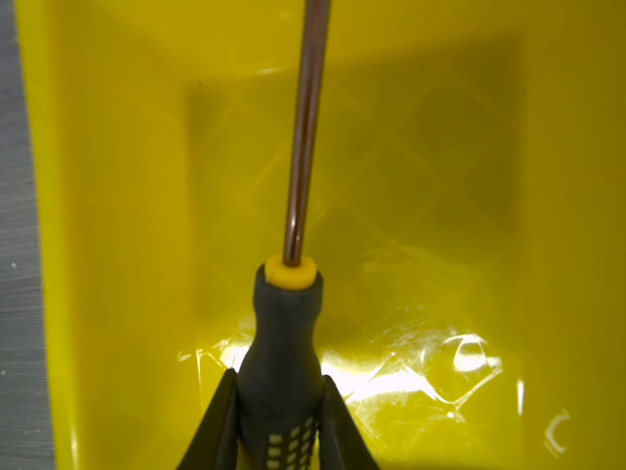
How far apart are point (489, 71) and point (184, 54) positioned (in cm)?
12.9

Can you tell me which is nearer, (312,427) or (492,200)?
(312,427)

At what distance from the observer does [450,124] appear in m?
0.119

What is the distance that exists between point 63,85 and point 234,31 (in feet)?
0.205

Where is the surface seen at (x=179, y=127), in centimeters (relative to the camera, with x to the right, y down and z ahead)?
(-6.5, -4.8, 12.3)

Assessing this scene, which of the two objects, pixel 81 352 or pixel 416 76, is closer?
pixel 81 352

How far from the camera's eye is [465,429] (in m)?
0.130

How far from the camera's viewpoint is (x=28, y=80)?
68 mm

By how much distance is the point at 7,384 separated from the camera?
164mm

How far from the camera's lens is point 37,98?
0.069 m

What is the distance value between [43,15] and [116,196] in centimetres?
4.9

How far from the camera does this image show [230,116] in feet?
0.420

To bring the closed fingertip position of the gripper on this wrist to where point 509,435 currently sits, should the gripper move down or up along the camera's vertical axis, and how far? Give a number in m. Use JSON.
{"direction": "down", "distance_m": 0.034}

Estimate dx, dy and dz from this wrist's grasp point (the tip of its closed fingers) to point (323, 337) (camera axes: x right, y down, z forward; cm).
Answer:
(1.2, -0.2, 4.0)

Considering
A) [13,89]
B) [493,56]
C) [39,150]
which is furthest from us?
[13,89]

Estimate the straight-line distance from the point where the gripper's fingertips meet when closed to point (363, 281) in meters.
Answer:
0.056

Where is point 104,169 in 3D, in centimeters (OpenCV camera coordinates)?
(-7.1, -2.1, 8.4)

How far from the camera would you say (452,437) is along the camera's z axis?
131mm

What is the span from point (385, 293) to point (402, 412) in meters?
0.056

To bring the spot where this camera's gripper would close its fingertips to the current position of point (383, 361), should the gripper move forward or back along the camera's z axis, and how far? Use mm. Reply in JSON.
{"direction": "forward", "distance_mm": 38}

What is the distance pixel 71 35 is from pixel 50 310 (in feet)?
0.253

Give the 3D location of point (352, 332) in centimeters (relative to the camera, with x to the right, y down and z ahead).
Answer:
(1.9, 4.6, 13.3)

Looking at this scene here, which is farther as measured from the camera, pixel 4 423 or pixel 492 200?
pixel 4 423

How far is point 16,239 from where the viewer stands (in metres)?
0.155

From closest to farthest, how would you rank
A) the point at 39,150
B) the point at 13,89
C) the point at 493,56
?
the point at 39,150, the point at 493,56, the point at 13,89

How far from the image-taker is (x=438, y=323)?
12.8 cm

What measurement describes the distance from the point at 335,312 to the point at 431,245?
0.054 metres
